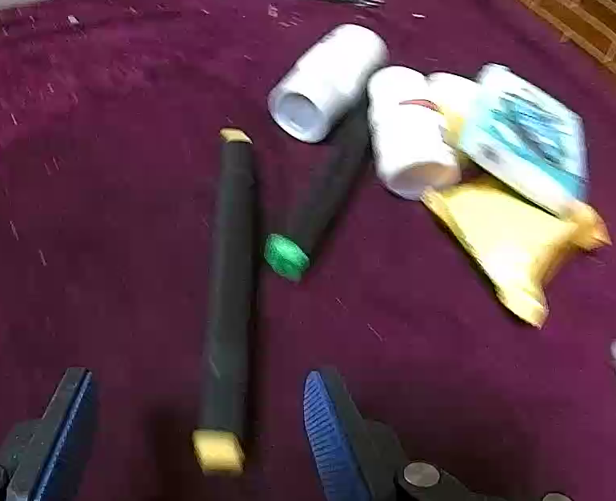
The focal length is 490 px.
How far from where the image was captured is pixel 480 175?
8.34 inches

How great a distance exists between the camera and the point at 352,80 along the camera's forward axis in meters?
0.234

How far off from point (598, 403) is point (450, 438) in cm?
7.6

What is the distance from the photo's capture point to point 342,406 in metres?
0.098

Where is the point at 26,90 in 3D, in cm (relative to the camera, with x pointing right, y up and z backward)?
(-15.4, 9.2, -23.2)

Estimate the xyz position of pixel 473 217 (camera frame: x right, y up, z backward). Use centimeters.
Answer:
(7.0, 1.4, -19.9)

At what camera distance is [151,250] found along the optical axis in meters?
0.182

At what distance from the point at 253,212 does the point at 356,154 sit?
0.190 feet

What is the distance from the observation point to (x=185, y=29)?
292 millimetres

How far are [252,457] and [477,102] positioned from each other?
172mm

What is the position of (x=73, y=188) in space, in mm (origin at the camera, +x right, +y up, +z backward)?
(-100, 28, -194)

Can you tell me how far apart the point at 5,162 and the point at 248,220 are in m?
0.122

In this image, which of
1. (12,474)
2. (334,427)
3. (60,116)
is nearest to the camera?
(12,474)

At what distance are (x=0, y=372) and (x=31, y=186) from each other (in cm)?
9.0

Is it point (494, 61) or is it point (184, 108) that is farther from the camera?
point (494, 61)

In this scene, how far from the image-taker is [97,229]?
183mm

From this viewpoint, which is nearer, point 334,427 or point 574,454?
point 334,427

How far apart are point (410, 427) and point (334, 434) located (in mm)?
76

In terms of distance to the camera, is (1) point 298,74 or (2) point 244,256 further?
(1) point 298,74

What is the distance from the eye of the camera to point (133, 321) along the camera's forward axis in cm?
16.2

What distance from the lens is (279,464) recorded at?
0.142 metres

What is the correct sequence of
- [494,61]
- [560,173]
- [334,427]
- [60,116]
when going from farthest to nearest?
[494,61], [60,116], [560,173], [334,427]

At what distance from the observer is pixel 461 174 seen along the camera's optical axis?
0.213 m
